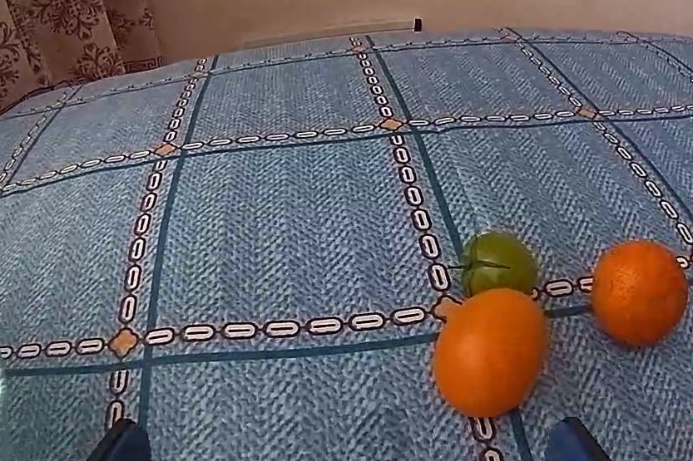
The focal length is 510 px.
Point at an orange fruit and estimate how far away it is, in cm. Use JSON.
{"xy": [490, 348], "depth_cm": 14.7}
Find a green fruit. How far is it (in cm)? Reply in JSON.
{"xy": [495, 258], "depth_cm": 17.6}
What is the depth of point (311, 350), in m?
0.184
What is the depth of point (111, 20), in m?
0.869
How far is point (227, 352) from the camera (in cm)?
18.3
